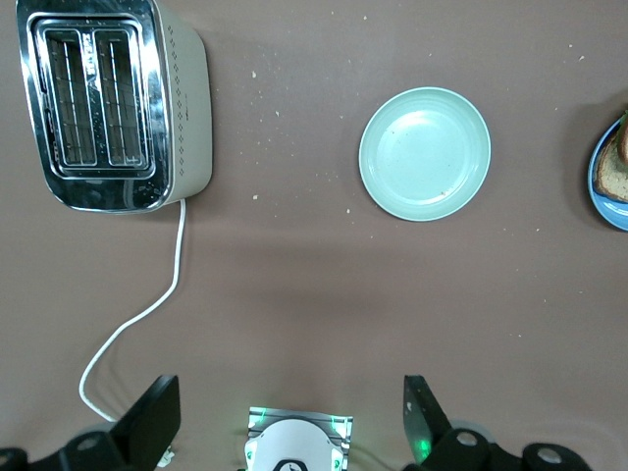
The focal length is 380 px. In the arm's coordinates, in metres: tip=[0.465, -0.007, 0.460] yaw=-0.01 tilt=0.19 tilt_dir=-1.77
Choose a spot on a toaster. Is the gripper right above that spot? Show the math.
Toaster: at (116, 78)
Spot straight below the gripper: (321, 200)
Offset right in the picture ≈ -0.221 m
Offset up in the picture ≈ 0.168 m
Picture right, in the arm's axes = (cos(yaw), sin(yaw)) = (cos(-0.01), sin(-0.01)) = (1.000, -0.010)
Picture up, in the arm's axes = (-sin(yaw), cos(yaw)) = (0.010, 1.000)
Move = offset right · picture right + offset up · picture up = -0.221 · (1.000, -0.010) + 0.168 · (0.010, 1.000) = (-0.219, 0.170) m
Target = tip + move = (0.465, -0.007) + (-0.219, 0.170) = (0.246, 0.163) m
Length of the move = √((-0.219)² + 0.170²) = 0.277 m
Lined up (within 0.02 m)? 0.277 ≥ 0.02, so no
